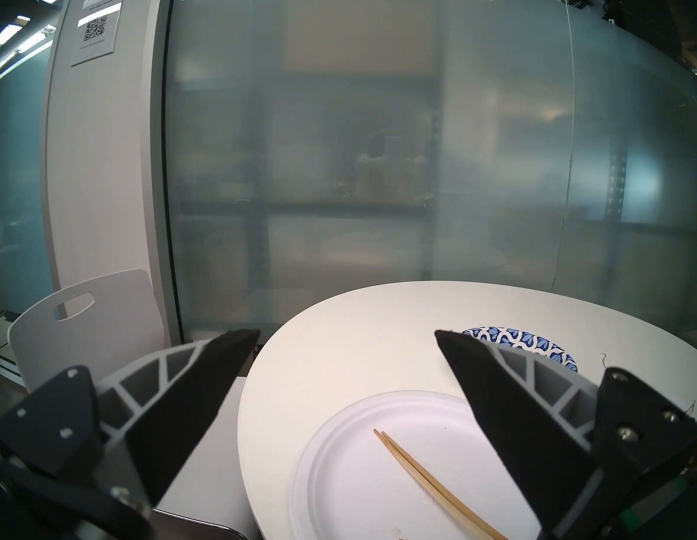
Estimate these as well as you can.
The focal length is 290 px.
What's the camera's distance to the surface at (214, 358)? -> About 0.081 meters.
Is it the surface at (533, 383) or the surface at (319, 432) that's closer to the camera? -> The surface at (533, 383).
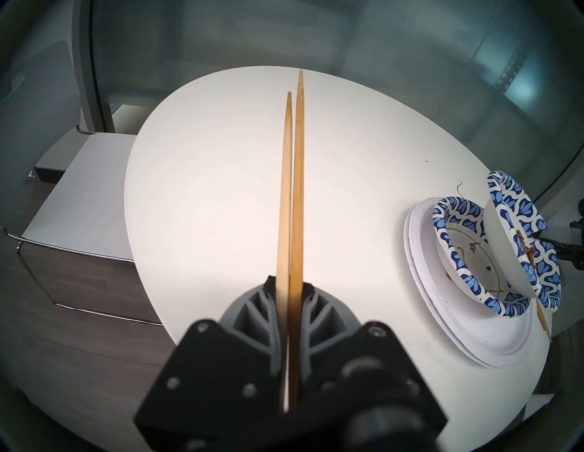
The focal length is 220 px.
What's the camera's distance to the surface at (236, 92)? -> About 0.418 meters.
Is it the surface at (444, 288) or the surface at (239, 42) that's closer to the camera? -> The surface at (444, 288).
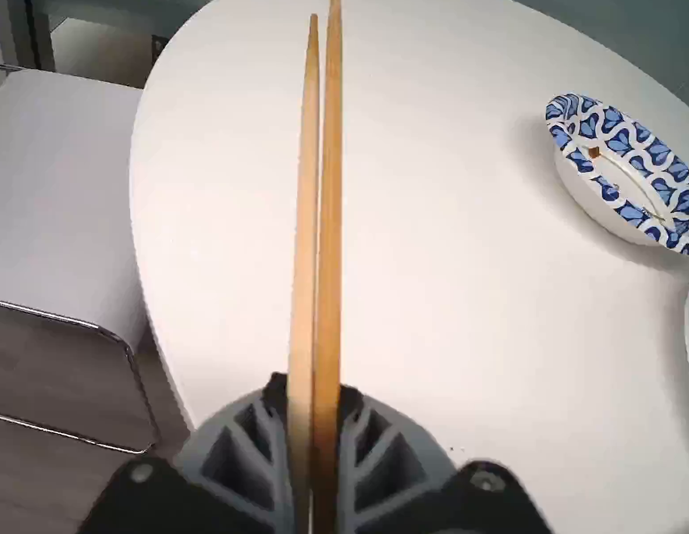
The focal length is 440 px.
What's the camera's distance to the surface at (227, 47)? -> About 0.338 meters.
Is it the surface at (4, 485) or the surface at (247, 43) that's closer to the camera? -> The surface at (247, 43).
